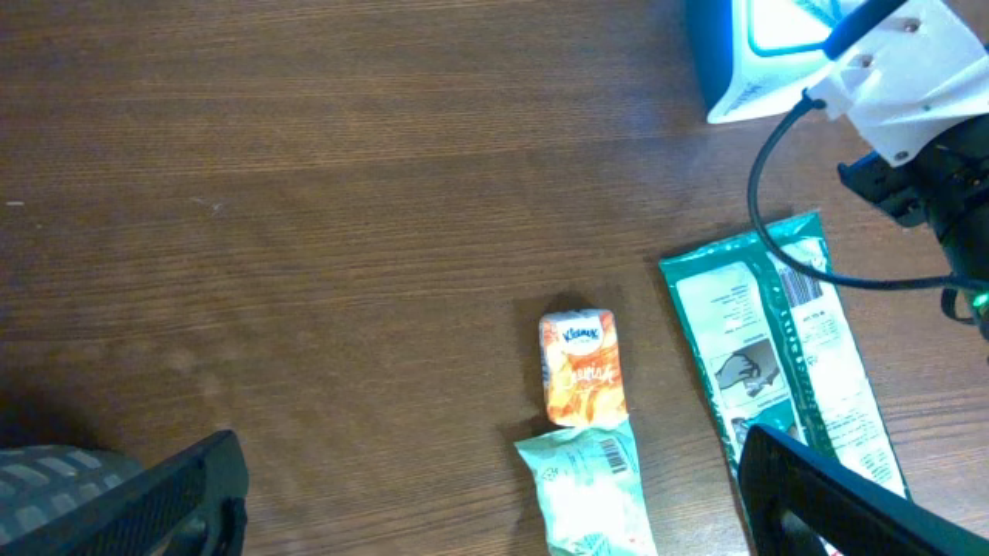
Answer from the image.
Operator: Seen in this image, does the pale green packet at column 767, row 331 lie right or left of the gripper?
Robot: right
Operator: To widen the gripper's gap from the barcode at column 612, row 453, is a move to the left or to the right needed?
Robot: left
Operator: Given that the pale green packet won't move, must the small orange tissue pack go left or right to reach it?
Robot: right
Operator: If the pale green packet is your reference, is the barcode up or down in this image?
Robot: down
Operator: Tell me whether the small orange tissue pack needs to go down or up in the image to reach the barcode.
Robot: down
